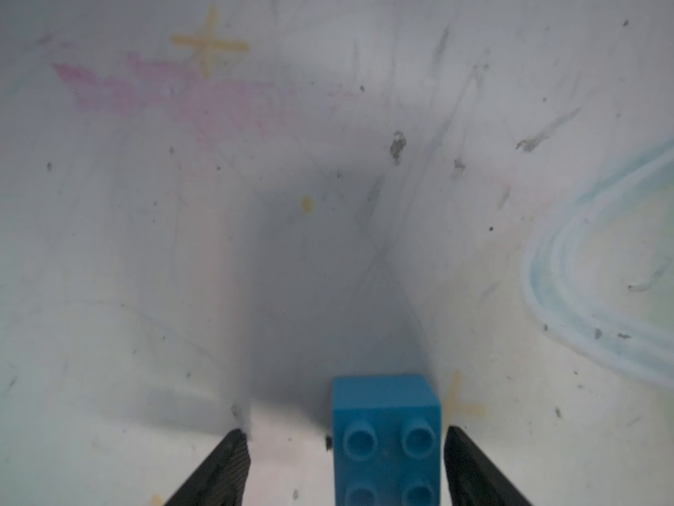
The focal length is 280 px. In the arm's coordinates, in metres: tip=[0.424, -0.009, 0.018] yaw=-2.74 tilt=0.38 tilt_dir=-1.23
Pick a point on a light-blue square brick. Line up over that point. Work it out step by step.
Light-blue square brick: pixel (386, 437)
Spot straight below the gripper: (345, 431)
Error right in the picture ≈ 0.011 m
Error up in the picture ≈ 0.006 m (measured parallel to the ground, though from here the point appears below the landing spot)
Picture right, in the arm's axes = (cos(yaw), sin(yaw)) = (cos(-2.74), sin(-2.74)) = (-0.920, -0.391)
Picture up, in the arm's axes = (-sin(yaw), cos(yaw)) = (0.391, -0.920)
Move = error right * picture right + error up * picture up = 0.011 * (-0.920, -0.391) + 0.006 * (0.391, -0.920) = (-0.008, -0.010) m
New position = tip + move = (0.424, -0.009) + (-0.008, -0.010) = (0.416, -0.019) m
Distance to move = sqrt((-0.008)^2 + (-0.010)^2) = 0.013 m
Already lined up (within 0.02 m)? 0.013 < 0.02, so yes
